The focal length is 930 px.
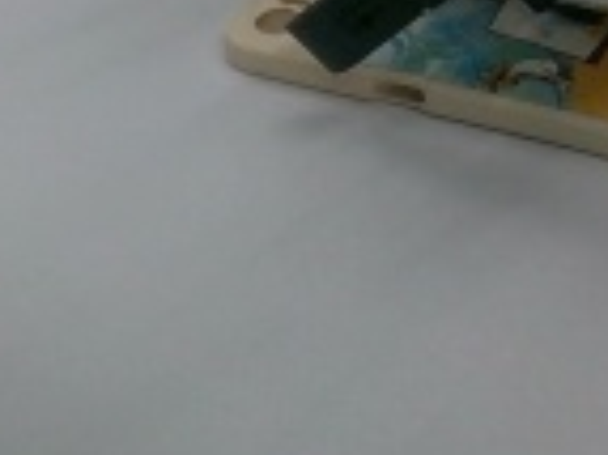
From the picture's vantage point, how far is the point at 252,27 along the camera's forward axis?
337 mm

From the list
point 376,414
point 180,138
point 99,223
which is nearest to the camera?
point 376,414

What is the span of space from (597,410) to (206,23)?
0.680 ft

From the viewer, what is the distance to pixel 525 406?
0.236 metres

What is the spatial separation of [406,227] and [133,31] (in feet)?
0.471

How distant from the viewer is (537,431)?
23.1 centimetres

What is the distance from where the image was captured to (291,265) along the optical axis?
0.267m

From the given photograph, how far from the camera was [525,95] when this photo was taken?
12.17 inches

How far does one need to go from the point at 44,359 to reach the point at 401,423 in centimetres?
9.2

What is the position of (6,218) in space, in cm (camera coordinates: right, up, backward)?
(-9.1, 0.3, -27.3)

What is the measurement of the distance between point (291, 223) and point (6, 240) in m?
0.085

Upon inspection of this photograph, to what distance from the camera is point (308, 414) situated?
23.0cm

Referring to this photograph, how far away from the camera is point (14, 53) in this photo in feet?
1.112

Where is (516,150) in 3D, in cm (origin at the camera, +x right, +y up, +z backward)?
(6.8, 2.5, -31.1)

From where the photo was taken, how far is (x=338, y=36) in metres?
0.293

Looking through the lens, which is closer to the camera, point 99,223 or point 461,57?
point 99,223

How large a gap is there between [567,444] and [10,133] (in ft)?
0.643

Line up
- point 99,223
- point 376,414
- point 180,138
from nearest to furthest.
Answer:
point 376,414 < point 99,223 < point 180,138

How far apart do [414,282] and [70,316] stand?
9.6 cm

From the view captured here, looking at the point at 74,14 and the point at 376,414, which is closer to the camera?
the point at 376,414

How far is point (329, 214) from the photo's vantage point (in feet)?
0.927

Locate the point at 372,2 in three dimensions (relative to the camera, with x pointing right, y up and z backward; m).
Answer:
(0.020, 0.069, -0.283)
